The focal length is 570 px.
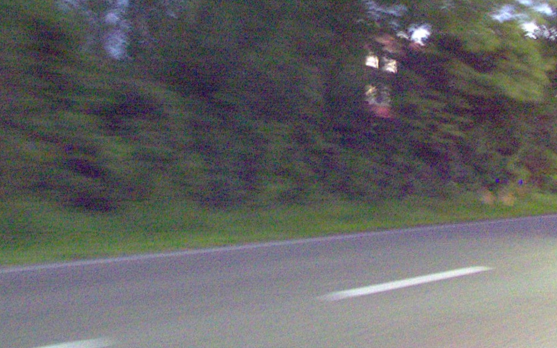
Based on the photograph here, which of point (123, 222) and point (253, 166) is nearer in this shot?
point (123, 222)

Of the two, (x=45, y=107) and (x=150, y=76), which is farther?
(x=150, y=76)

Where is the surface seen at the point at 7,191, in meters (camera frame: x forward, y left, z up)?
(11.29, 5.29, -0.31)

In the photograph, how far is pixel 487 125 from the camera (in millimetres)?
24950

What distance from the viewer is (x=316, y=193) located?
1729 cm

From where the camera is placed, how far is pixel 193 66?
15.8 m

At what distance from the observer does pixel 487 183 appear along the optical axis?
79.4 ft

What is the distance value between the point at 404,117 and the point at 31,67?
12.7m

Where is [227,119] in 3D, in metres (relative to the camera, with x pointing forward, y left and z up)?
(16.09, 1.44, 1.47)

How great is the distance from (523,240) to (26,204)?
10.0 meters

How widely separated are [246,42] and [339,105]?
176 inches

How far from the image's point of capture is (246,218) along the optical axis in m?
13.6

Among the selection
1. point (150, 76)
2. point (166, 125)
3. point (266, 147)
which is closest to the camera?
point (166, 125)

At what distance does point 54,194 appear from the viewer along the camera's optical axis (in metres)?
12.0

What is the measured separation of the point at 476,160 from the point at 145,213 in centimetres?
1558

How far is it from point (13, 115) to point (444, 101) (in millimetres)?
16909

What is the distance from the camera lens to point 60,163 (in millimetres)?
12543

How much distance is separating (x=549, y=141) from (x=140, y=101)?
21.4 m

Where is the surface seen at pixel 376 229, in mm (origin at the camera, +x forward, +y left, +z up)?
(12833, -2183, -1198)

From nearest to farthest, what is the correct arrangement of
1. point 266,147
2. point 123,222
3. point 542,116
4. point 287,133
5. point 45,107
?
1. point 123,222
2. point 45,107
3. point 266,147
4. point 287,133
5. point 542,116

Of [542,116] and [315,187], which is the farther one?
[542,116]

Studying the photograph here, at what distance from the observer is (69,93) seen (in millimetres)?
13354

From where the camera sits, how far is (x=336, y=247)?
10121 mm
